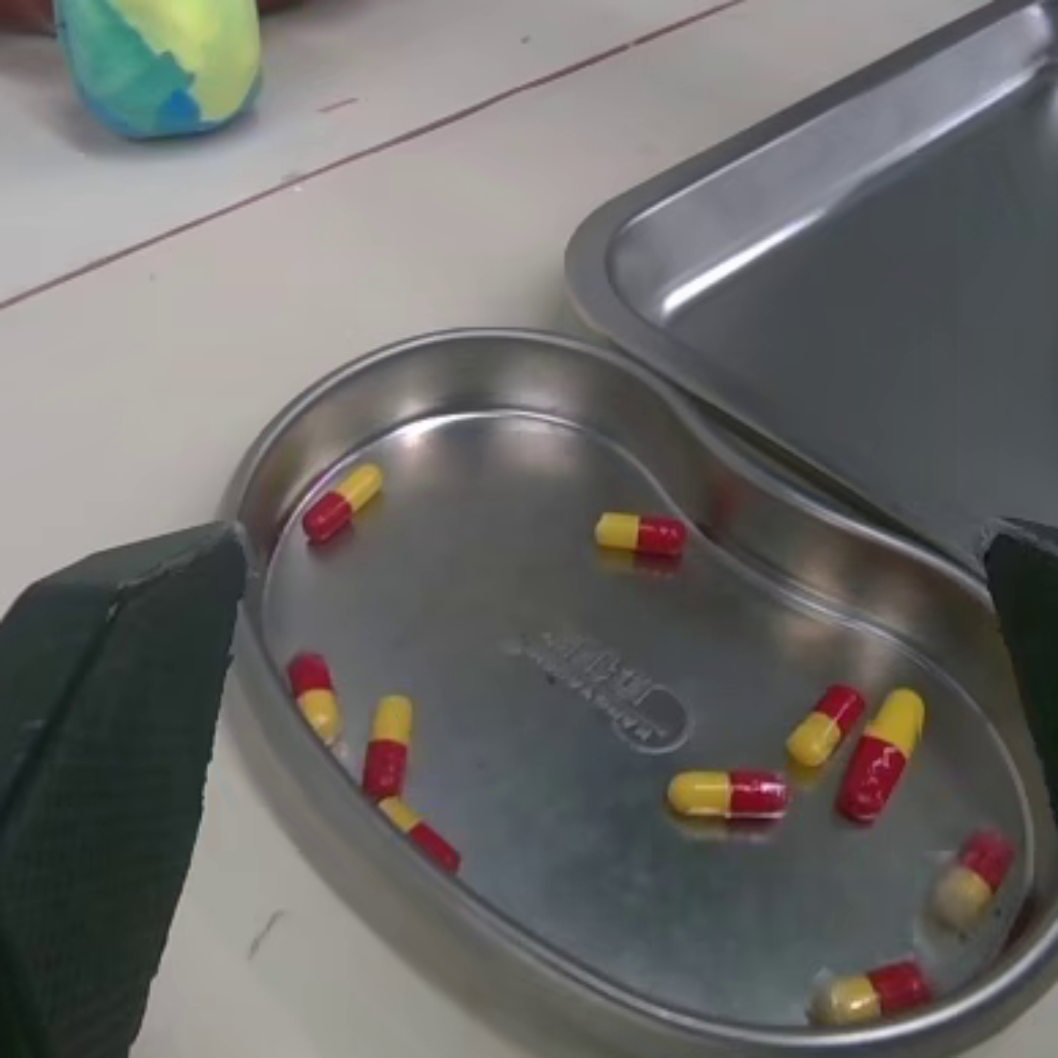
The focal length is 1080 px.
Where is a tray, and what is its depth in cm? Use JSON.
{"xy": [571, 674], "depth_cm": 21.5}
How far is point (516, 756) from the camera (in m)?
0.20
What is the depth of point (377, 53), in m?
0.41
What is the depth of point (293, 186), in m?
0.34
